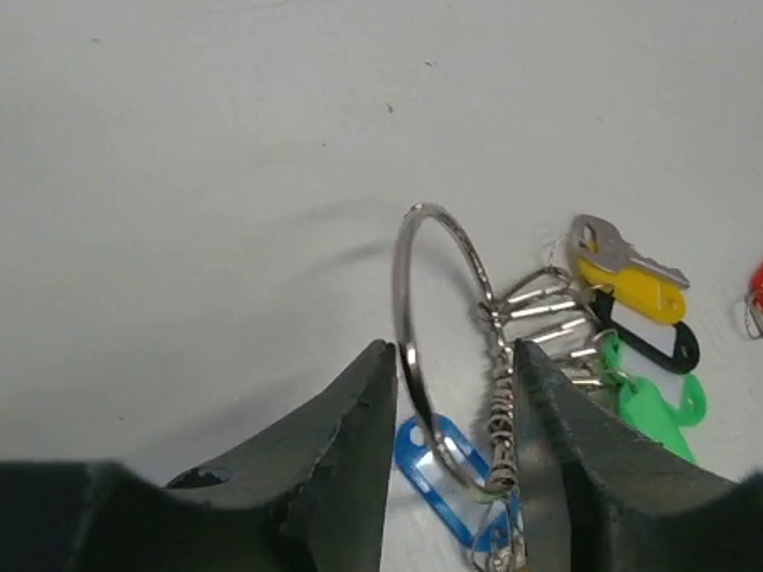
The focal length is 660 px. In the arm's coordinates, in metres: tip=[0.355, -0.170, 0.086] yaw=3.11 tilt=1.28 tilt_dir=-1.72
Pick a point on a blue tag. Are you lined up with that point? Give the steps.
Blue tag: at (451, 500)
Where the gripper would land if lowered vertically: (383, 405)
Gap right in the image ~ 0.023 m
Gap up in the image ~ -0.028 m
Image right, in the arm's axes = (cos(yaw), sin(yaw)) = (cos(3.11), sin(3.11)) = (-1.000, 0.032)
Image up, in the arm's axes = (-sin(yaw), cos(yaw)) = (-0.032, -1.000)
Move = gap right * image right + gap up * image up = 0.023 * (-1.000, 0.032) + (-0.028) * (-0.032, -1.000) = (-0.022, 0.029) m
Goal = tip + move = (0.355, -0.170) + (-0.022, 0.029) = (0.333, -0.141) m
Distance to move = sqrt((-0.022)**2 + 0.029**2) = 0.036 m
Lined up (within 0.02 m)? 0.036 >= 0.02, so no
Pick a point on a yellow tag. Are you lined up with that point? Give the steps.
Yellow tag: at (647, 294)
Where the gripper would land if lowered vertically: (383, 405)
Gap right in the image ~ 0.098 m
Gap up in the image ~ 0.048 m
Image right, in the arm's axes = (cos(yaw), sin(yaw)) = (cos(3.11), sin(3.11)) = (-1.000, 0.032)
Image up, in the arm's axes = (-sin(yaw), cos(yaw)) = (-0.032, -1.000)
Move = gap right * image right + gap up * image up = 0.098 * (-1.000, 0.032) + 0.048 * (-0.032, -1.000) = (-0.100, -0.045) m
Goal = tip + move = (0.355, -0.170) + (-0.100, -0.045) = (0.255, -0.215) m
Distance to move = sqrt((-0.100)**2 + (-0.045)**2) = 0.110 m
Lined up (within 0.02 m)? 0.110 >= 0.02, so no
